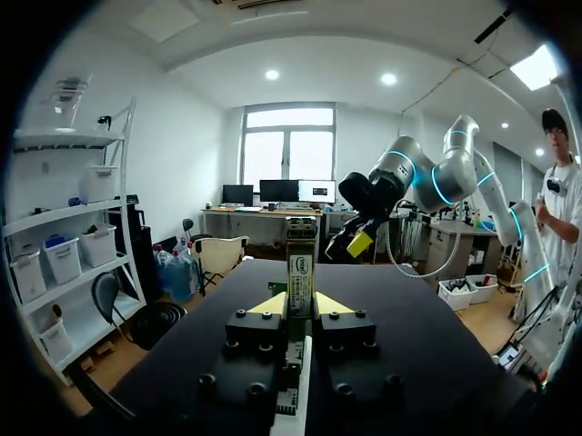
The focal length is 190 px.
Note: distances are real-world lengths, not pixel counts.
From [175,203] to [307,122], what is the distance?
2.47 metres

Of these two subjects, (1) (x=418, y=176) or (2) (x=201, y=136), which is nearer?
(1) (x=418, y=176)

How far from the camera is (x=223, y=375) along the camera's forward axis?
0.05 metres

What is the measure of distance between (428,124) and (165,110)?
394.1cm

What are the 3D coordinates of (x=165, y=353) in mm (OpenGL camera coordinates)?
(-252, -247, -225)

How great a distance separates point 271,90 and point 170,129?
1588 millimetres

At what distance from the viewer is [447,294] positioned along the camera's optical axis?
4.218 ft

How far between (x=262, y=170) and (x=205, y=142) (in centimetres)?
113.6

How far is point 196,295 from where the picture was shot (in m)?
1.63

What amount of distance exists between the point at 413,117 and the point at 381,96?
0.82m

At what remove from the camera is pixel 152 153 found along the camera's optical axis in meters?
1.65

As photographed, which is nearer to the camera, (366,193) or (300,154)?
(366,193)

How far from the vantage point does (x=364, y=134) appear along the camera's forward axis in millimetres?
2810

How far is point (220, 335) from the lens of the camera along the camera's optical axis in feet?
1.05

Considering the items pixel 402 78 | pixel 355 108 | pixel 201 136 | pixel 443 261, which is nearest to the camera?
pixel 443 261

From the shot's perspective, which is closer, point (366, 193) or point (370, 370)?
point (370, 370)

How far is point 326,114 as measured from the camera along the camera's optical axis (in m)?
2.90

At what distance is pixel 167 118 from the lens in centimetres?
174.0

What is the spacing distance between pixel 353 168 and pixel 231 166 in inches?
85.20

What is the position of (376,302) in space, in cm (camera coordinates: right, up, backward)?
(21.0, -22.0, -45.9)

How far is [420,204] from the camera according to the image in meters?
0.40

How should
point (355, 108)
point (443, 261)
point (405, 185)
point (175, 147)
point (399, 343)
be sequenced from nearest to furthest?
point (399, 343), point (405, 185), point (443, 261), point (175, 147), point (355, 108)

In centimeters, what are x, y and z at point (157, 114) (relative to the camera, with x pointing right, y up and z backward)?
(-172.0, 130.1, -156.0)
